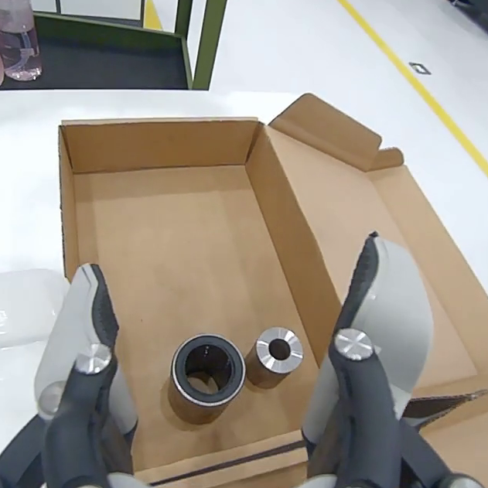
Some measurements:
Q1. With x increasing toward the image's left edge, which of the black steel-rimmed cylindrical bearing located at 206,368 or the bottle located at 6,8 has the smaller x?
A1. the black steel-rimmed cylindrical bearing

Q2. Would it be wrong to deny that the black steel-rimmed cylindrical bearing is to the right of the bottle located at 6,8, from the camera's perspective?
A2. yes

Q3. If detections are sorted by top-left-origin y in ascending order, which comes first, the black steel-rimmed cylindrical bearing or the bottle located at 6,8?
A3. the bottle

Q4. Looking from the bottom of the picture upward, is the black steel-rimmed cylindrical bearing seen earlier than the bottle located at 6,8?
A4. yes

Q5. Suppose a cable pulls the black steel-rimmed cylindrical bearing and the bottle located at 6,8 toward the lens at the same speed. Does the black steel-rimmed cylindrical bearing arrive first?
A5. yes

